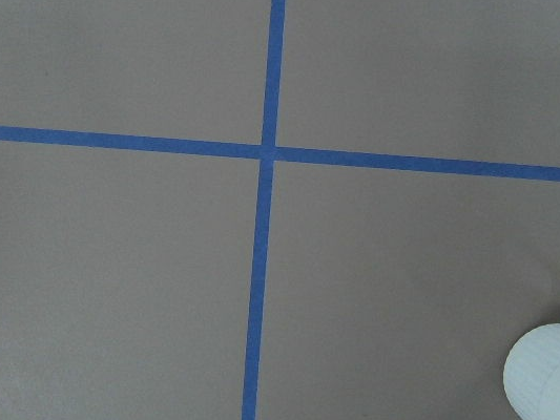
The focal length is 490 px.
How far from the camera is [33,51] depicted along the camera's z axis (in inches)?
13.73

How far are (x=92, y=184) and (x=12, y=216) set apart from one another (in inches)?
2.48

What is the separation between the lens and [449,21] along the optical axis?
344 mm

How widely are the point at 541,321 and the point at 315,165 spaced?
0.654ft

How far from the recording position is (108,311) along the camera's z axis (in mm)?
357

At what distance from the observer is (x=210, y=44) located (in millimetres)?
347

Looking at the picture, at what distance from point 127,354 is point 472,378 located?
9.85 inches

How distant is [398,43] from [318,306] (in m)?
0.197

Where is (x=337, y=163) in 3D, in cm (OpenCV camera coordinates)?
(4.2, -3.4, 35.4)

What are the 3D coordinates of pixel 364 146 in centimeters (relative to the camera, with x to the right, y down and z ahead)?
(6.0, -4.6, 34.8)

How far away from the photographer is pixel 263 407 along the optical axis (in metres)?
0.358

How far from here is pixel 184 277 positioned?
1.165 feet

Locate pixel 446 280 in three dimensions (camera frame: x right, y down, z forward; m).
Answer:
(0.120, 0.051, 0.352)

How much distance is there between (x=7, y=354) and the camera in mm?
360

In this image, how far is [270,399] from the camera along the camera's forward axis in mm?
358

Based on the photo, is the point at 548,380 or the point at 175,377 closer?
the point at 548,380

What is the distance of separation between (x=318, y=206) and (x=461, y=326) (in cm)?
13.5

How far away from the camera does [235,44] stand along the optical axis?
0.346m

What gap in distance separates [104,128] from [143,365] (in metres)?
0.174

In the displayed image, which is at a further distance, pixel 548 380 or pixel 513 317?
pixel 513 317
